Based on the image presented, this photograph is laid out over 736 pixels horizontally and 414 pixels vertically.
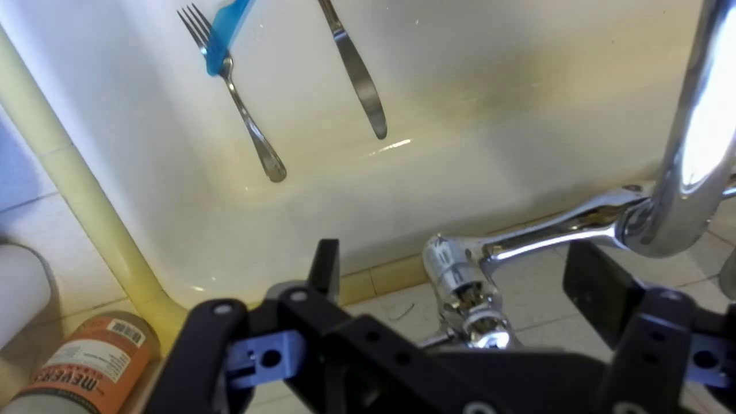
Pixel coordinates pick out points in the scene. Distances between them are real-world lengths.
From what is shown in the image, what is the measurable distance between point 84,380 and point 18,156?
17.9cm

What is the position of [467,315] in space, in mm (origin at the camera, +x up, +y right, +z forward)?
(-56, 50, 219)

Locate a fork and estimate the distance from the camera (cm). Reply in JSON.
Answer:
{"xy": [248, 115], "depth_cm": 49.2}

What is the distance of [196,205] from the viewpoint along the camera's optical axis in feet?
1.504

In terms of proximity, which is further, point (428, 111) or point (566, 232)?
point (428, 111)

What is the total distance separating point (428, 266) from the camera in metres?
0.249

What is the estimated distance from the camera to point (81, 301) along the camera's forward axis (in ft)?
1.260

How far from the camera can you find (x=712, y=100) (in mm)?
166

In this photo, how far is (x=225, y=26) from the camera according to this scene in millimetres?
454

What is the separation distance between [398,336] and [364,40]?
0.440 meters

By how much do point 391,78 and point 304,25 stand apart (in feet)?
0.371

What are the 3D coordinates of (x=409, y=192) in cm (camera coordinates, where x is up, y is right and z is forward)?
(1.7, 4.1, 45.1)

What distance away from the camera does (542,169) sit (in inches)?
16.45

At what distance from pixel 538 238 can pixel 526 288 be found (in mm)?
119

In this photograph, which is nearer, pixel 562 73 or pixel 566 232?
pixel 566 232

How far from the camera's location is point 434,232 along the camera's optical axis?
0.406 m

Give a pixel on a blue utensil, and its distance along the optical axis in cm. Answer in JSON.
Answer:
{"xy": [224, 37], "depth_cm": 45.8}

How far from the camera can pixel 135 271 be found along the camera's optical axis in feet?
1.259

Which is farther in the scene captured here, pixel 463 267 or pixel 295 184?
pixel 295 184
